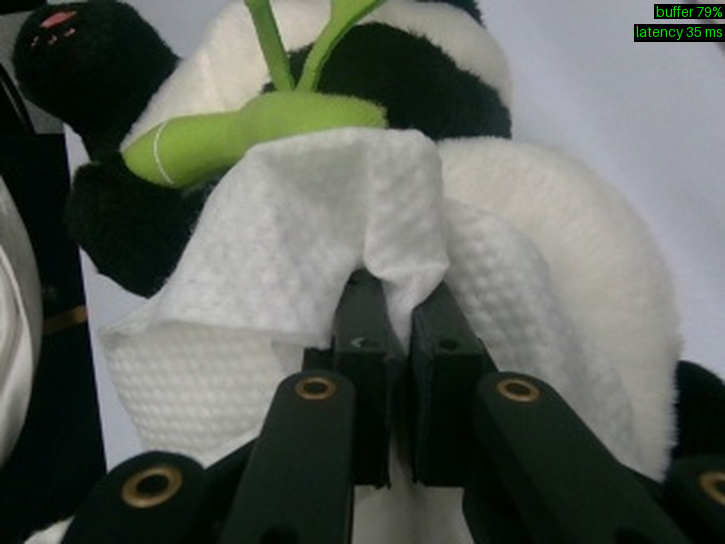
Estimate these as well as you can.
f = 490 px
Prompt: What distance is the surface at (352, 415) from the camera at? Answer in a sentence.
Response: The scene depth at the surface at (352, 415) is 2.5 in.

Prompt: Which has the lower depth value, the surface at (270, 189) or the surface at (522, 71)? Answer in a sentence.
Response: Looking at the surface at (270, 189) and the surface at (522, 71), what sits nearer the lens is the surface at (270, 189).

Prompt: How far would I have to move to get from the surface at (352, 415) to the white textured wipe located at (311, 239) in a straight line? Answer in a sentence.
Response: The direct distance between the surface at (352, 415) and the white textured wipe located at (311, 239) works out to 1.6 in.

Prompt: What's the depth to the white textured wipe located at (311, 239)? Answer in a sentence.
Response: The camera sees the white textured wipe located at (311, 239) at a depth of 3.8 in.

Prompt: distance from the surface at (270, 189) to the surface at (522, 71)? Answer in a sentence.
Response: Taking depth into account, the surface at (270, 189) and the surface at (522, 71) are 9.4 in apart.

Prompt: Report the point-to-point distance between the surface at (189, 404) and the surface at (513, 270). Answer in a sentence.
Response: Taking depth into account, the surface at (189, 404) and the surface at (513, 270) are 2.7 in apart.

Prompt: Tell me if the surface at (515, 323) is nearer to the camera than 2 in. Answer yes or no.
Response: No.

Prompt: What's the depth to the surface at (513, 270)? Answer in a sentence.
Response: The surface at (513, 270) appears at a camera distance of 3.8 in.

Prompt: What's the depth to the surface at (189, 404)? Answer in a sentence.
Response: The surface at (189, 404) is at a depth of 3.7 in.

